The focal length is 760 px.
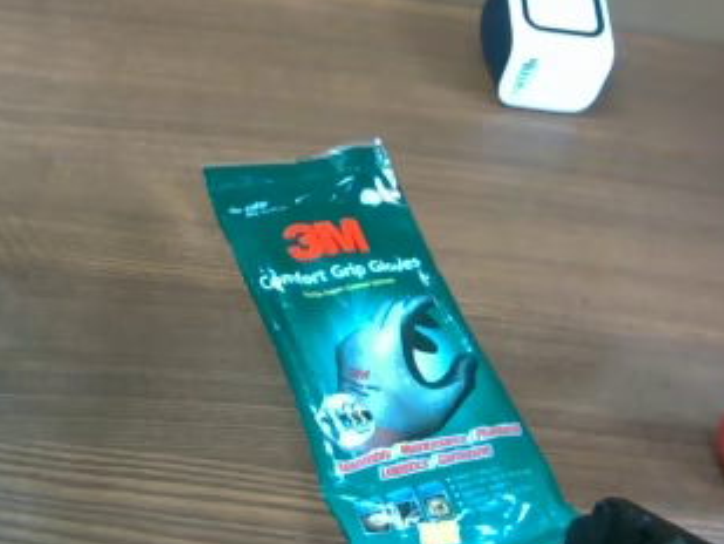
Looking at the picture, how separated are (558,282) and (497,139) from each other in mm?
144

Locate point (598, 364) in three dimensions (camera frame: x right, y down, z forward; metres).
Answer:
(0.148, 0.060, 0.524)

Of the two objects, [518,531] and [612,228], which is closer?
[518,531]

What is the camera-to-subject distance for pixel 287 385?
0.446 metres

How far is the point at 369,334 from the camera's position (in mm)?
465

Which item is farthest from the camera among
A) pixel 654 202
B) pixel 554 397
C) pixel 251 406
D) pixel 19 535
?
pixel 654 202

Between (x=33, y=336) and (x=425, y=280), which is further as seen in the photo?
(x=425, y=280)

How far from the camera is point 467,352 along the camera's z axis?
0.476 meters

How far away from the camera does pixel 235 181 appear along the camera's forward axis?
0.519 metres

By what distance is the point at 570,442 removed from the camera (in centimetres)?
48.1

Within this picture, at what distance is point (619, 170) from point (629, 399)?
223 millimetres

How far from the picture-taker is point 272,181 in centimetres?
52.8

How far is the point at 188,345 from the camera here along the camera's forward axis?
0.443 metres

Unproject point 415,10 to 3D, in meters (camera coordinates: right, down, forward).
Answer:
(0.048, -0.247, 0.738)

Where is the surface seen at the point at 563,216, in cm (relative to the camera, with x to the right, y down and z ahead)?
(14.7, -4.2, 60.8)

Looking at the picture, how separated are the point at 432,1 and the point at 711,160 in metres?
0.286

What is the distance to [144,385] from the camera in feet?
1.373

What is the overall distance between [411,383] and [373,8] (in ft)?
1.364

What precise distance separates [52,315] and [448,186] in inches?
12.20

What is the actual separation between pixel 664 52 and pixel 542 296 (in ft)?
1.241

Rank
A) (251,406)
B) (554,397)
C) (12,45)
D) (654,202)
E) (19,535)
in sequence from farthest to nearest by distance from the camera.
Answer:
1. (654,202)
2. (12,45)
3. (554,397)
4. (251,406)
5. (19,535)

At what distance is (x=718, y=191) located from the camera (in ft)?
2.225

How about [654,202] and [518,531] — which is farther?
[654,202]
